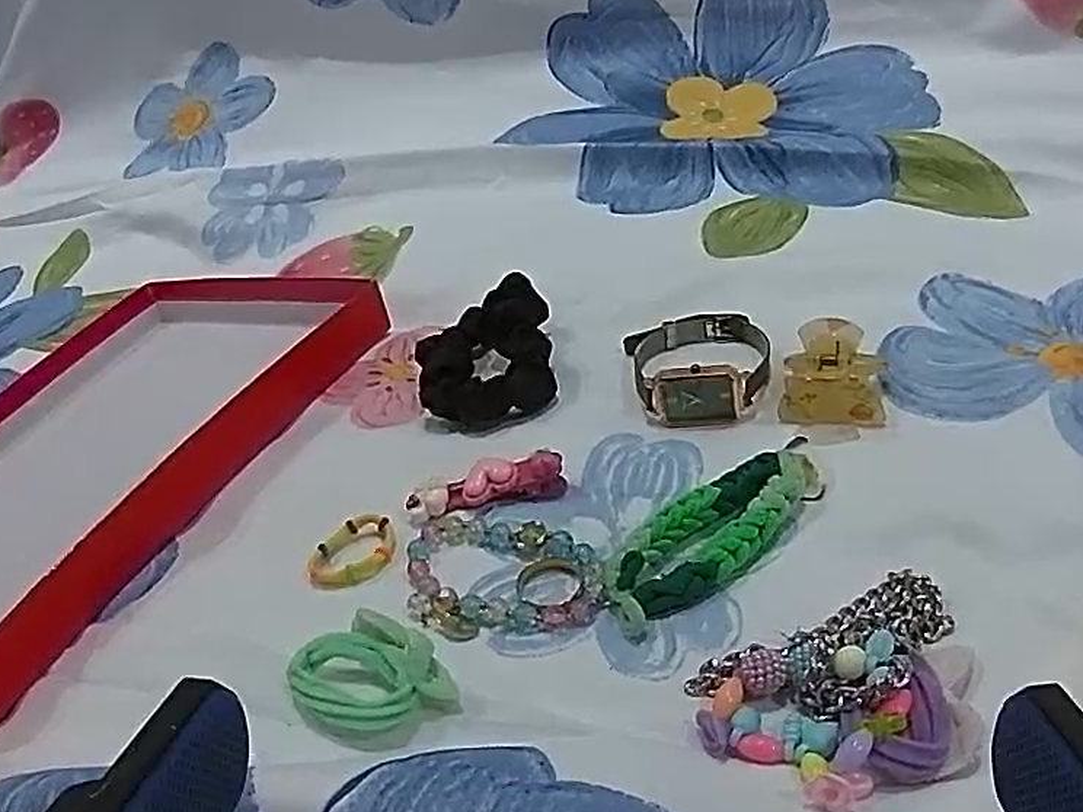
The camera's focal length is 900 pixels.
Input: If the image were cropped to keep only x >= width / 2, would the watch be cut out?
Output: No
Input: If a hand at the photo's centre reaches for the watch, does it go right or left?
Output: Right
